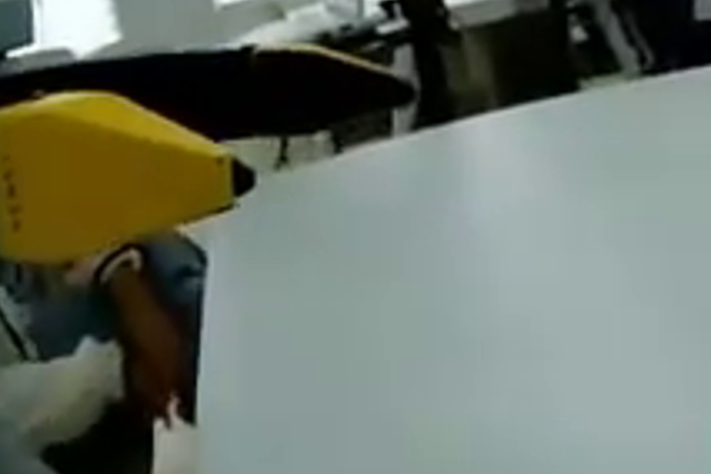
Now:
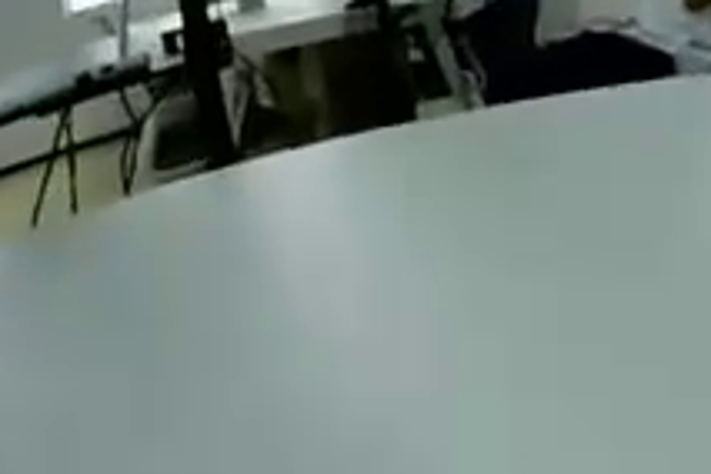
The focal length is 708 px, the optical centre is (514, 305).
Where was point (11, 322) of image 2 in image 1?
[294, 248]
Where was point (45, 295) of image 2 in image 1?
[323, 226]
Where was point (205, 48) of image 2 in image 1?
[423, 15]
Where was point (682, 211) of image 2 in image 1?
out of view
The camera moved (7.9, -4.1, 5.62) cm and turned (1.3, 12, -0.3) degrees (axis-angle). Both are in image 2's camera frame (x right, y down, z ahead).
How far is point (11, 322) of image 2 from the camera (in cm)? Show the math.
Same point in image 1: (294, 248)
Lens distortion: too large to triangulate
Depth ≈ 37.5 cm
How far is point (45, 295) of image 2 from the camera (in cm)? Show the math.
Same point in image 1: (323, 226)
Lens distortion: too large to triangulate
Depth ≈ 40.5 cm
